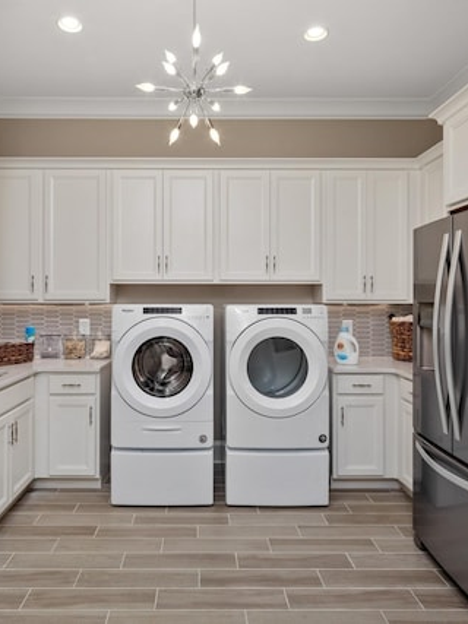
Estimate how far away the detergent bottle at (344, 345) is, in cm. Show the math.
Edge pixels: (346, 319), (346, 364)
Physical size ≈ 30.6 cm
Size in pixels = 364 - 319 = 45 px
Focal length ≈ 530 px
Depth = focal length × physical size / size in pixels = 530 × 30.6 / 45 = 360.4 cm
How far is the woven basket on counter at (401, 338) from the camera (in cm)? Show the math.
Edge pixels: (401, 316), (403, 361)
Physical size ≈ 32.2 cm
Size in pixels = √((403 - 401)² + (361 - 316)²) = 45 px
Depth = focal length × physical size / size in pixels = 530 × 32.2 / 45 = 379.2 cm
